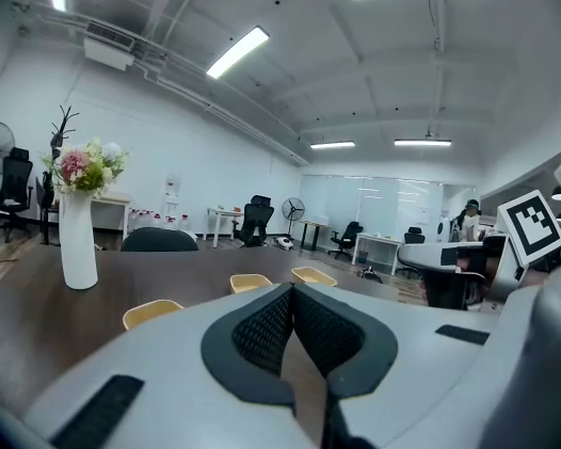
point 193,94 depth estimate - 2.05m
sensor-to-point 267,205 distance - 2.56m
point 283,111 depth from viewpoint - 3.70m
